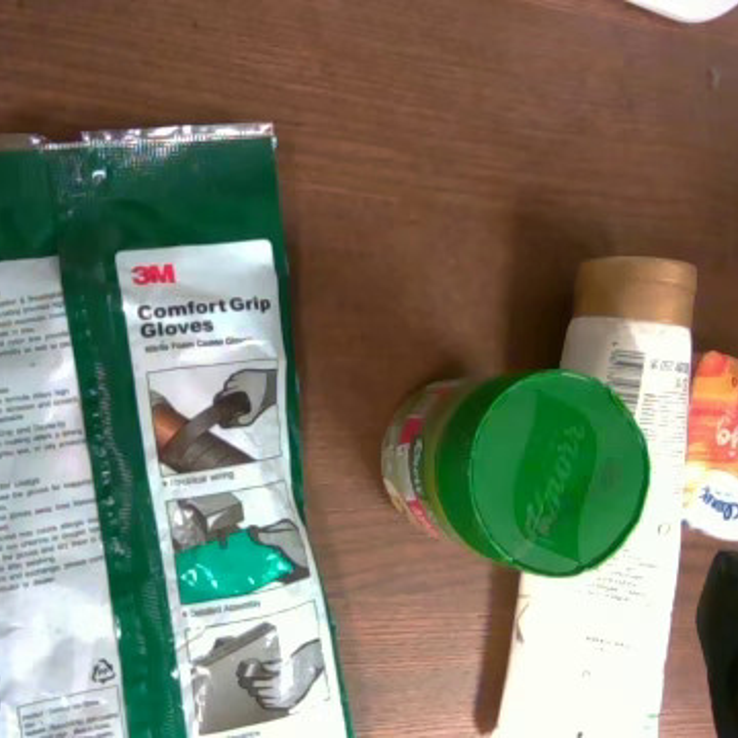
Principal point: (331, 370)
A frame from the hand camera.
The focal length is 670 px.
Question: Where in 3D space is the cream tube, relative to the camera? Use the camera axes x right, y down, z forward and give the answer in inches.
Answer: (4.2, 5.0, 10.8)

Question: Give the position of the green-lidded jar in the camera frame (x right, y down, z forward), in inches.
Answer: (2.3, 1.2, 8.2)

